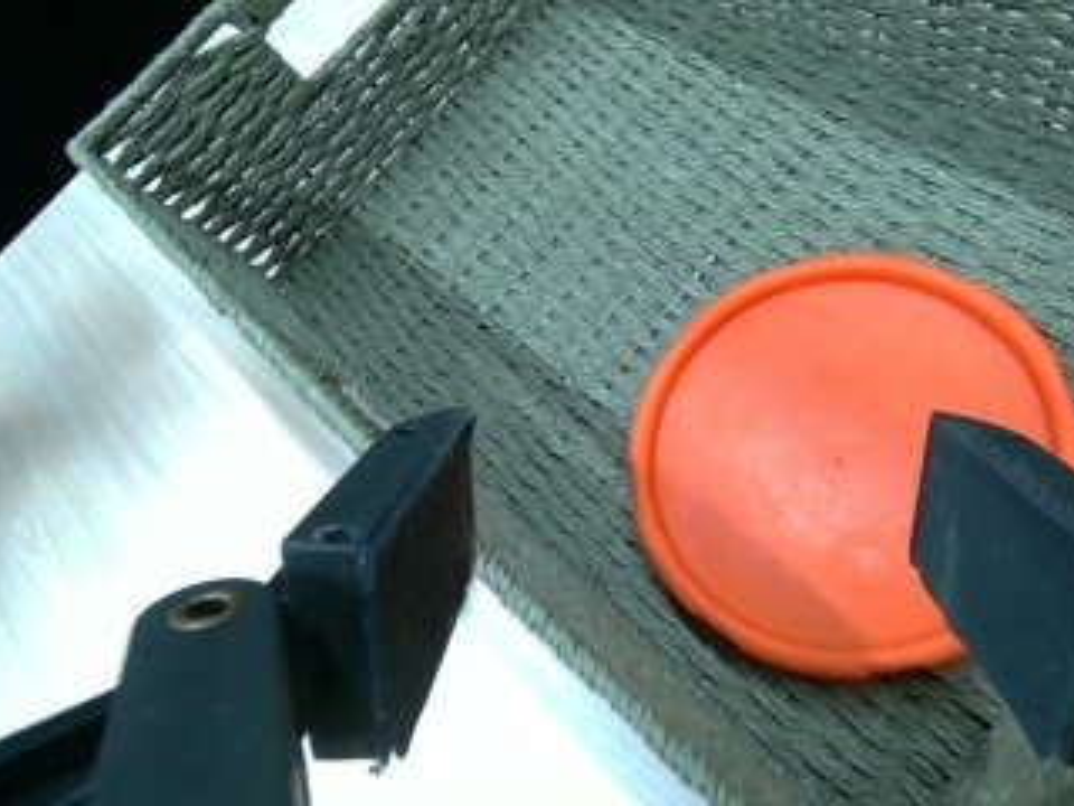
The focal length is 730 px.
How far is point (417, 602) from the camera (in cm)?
7.8
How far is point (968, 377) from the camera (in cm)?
24.7
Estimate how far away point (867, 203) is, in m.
0.30
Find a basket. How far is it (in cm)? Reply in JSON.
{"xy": [464, 209], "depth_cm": 36.7}
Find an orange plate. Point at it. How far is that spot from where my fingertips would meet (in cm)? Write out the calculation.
Where the fingertips would meet: at (681, 445), depth ≈ 11.2 cm
Orange plate: at (854, 344), depth ≈ 26.4 cm
Ahead = object depth - fingertip depth = 26.4 - 11.2 = 15.2 cm
Right of the fingertips ≈ 7.5 cm
Down from the fingertips ≈ -2.8 cm
Distance = √(ahead² + right² + down²) = √(15.2² + 7.5² + (-2.8)²) = 17.2 cm
